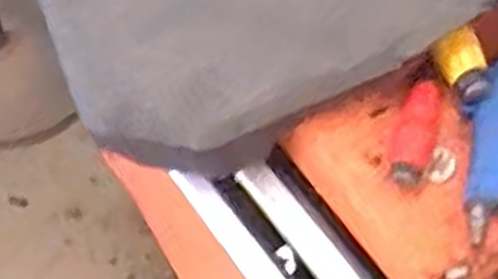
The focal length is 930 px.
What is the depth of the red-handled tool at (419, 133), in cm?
72.1
